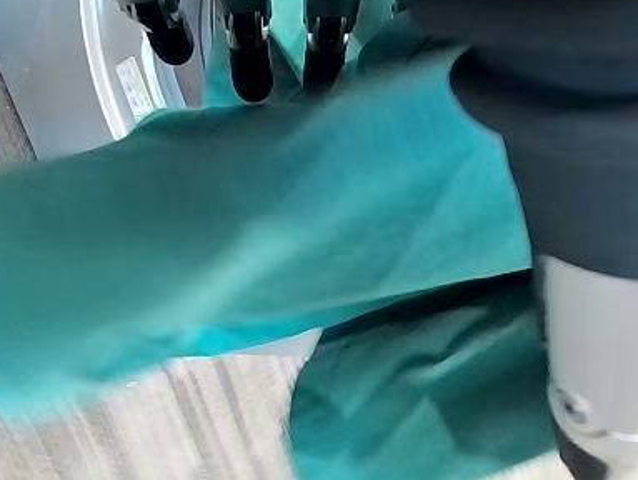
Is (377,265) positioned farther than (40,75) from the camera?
No

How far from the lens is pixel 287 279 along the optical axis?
5.50 inches

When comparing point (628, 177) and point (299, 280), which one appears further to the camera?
point (299, 280)

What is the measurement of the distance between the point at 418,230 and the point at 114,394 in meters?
0.636

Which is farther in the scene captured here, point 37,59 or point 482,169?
point 37,59

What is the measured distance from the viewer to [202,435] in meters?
0.768

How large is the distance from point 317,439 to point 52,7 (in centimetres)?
47.7

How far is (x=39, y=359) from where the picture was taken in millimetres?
140

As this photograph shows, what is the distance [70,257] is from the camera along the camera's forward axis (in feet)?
0.452

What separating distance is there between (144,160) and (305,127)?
48 mm

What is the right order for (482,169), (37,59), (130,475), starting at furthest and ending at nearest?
(130,475) → (37,59) → (482,169)

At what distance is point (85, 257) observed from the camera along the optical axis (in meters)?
0.137

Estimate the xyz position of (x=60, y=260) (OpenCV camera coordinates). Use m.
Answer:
(-0.069, 0.005, 0.138)

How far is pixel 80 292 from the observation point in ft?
0.453

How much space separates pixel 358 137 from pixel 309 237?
0.029 meters

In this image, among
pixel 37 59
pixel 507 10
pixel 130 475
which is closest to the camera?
pixel 507 10

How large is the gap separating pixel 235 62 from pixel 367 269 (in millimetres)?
71

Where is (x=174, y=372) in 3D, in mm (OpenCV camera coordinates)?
(-206, 185, 740)

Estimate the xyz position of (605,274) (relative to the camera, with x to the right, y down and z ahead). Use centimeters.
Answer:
(4.4, 0.5, 8.2)

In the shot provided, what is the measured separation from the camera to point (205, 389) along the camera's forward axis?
30.76 inches

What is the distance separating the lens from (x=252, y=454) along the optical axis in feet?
2.754

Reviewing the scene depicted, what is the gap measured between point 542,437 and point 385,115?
0.305 feet

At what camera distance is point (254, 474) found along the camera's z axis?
83.8 centimetres
